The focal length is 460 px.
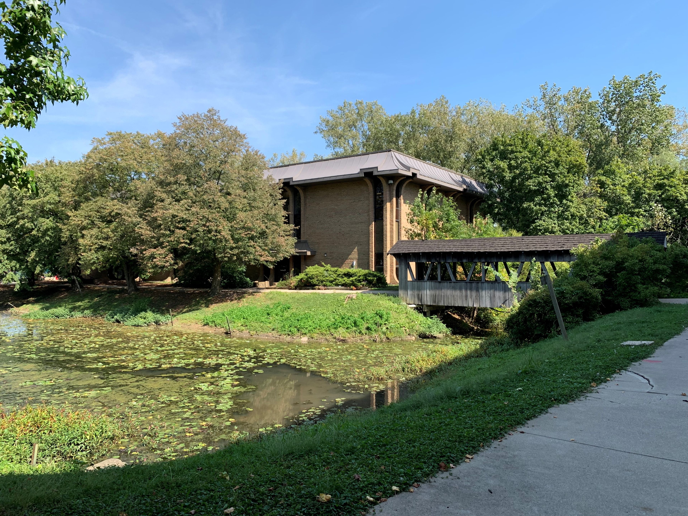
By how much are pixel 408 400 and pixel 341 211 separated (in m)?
26.7

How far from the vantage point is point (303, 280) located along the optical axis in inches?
1246

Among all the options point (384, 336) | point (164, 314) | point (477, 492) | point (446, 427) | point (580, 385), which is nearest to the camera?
point (477, 492)

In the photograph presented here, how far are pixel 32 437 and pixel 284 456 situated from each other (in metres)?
5.67

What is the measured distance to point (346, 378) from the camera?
588 inches

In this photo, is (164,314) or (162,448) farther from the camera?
(164,314)

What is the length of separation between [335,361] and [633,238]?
13369mm

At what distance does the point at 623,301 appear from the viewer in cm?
1747

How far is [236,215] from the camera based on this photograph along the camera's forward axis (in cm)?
2736

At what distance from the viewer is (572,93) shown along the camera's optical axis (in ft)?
140

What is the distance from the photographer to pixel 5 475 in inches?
224

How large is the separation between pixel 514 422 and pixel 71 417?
27.8 ft

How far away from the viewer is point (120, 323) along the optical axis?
97.9 feet

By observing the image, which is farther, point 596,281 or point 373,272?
point 373,272

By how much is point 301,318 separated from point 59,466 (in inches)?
693

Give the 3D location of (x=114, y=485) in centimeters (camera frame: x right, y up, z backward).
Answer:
(-249, -247, -495)

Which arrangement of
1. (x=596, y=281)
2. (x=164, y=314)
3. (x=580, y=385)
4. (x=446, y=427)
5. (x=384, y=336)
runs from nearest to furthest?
(x=446, y=427)
(x=580, y=385)
(x=596, y=281)
(x=384, y=336)
(x=164, y=314)

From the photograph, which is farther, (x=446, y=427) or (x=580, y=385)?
(x=580, y=385)

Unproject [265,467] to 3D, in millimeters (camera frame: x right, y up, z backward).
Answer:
(-896, -2375, -5191)

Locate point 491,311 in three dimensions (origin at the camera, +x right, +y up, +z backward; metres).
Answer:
(8.27, -3.02, -25.61)

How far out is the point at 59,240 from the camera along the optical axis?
3700cm

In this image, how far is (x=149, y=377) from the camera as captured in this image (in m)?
15.1

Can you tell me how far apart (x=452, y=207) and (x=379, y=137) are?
21.3 m
